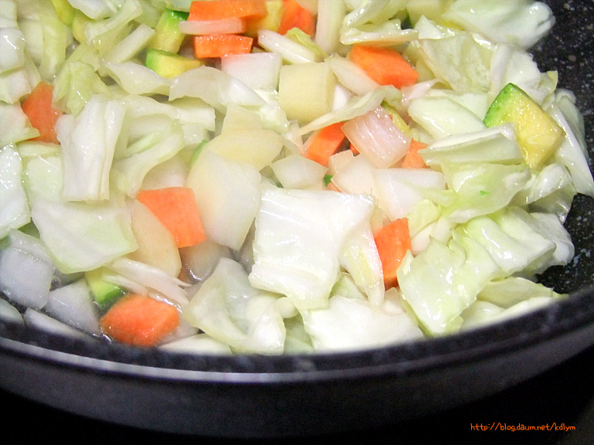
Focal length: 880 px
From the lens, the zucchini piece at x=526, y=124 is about 25.3 centimeters away.
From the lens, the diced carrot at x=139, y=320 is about 22.7 centimeters away.
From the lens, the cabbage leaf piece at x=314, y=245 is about 23.2 centimeters away.
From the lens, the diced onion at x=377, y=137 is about 25.4 centimeters away.
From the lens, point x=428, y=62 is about 27.3 centimeters away.
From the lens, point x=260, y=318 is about 22.1 centimeters away.
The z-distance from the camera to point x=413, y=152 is 25.6 centimeters.
